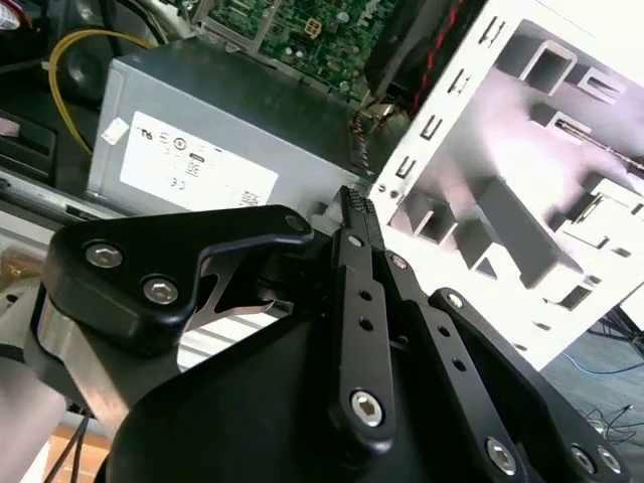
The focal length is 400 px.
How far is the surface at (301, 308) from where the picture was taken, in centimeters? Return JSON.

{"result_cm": 11.3}

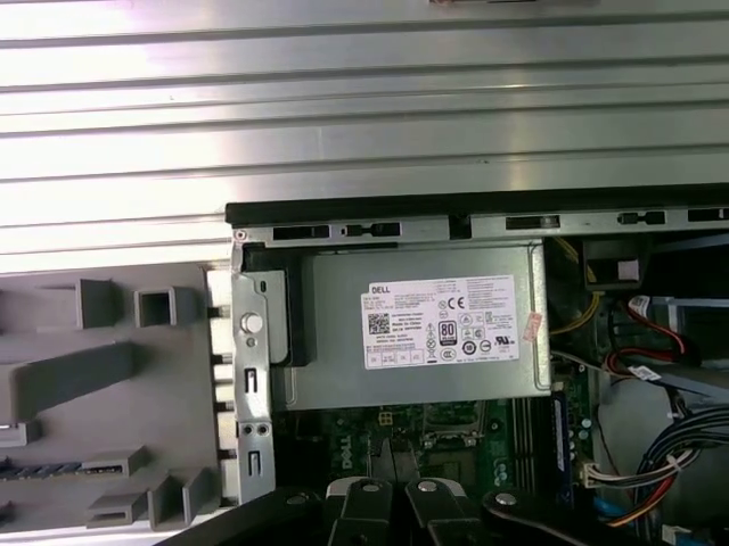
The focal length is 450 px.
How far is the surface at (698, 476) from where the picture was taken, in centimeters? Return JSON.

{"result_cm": 38.3}

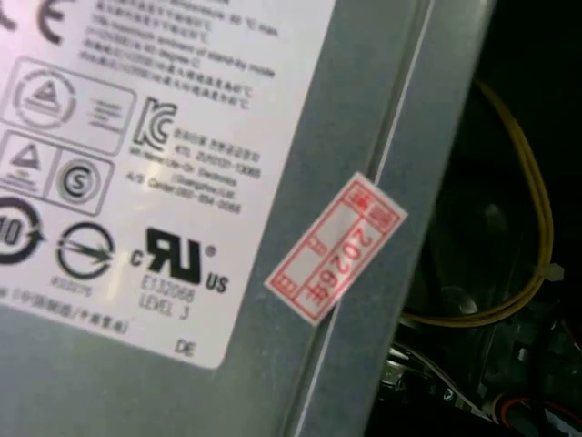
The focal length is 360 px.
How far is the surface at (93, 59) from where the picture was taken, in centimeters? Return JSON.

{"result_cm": 3.8}

